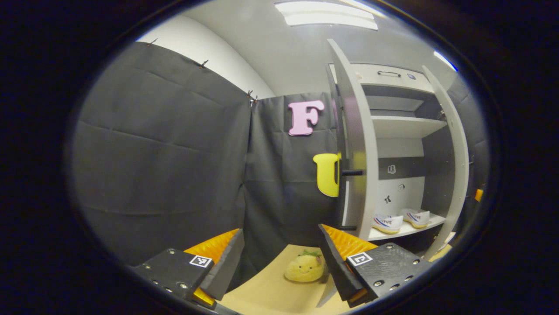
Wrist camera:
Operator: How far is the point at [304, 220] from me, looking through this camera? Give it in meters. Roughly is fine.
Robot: 0.94
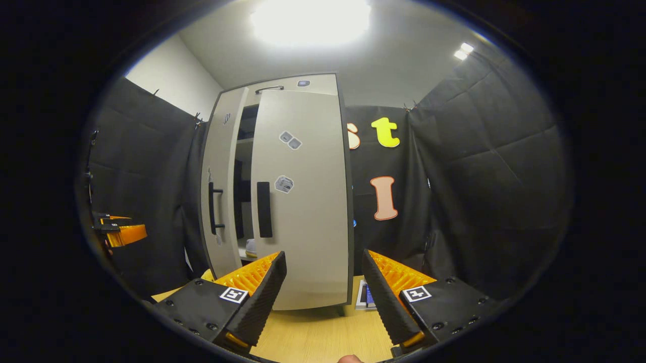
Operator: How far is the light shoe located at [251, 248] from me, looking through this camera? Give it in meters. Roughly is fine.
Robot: 0.44
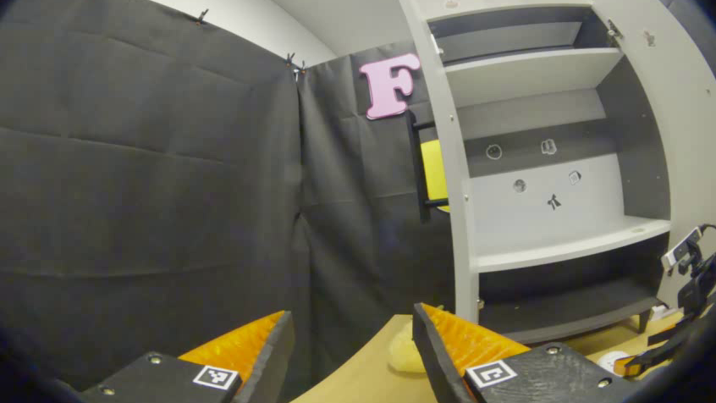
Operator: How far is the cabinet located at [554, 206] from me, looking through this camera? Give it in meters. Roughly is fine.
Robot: 0.61
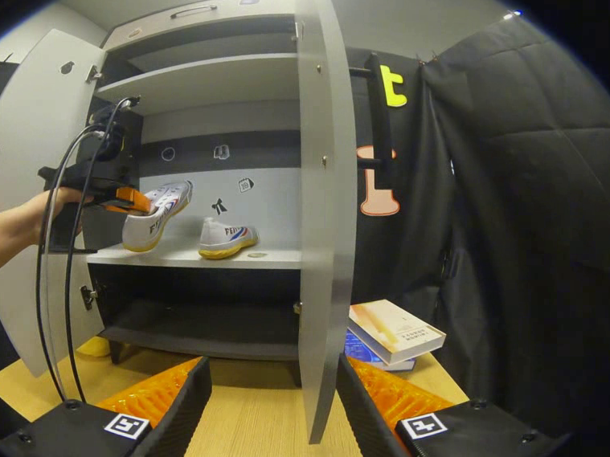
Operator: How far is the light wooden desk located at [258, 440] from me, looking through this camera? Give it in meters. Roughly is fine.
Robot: 0.28
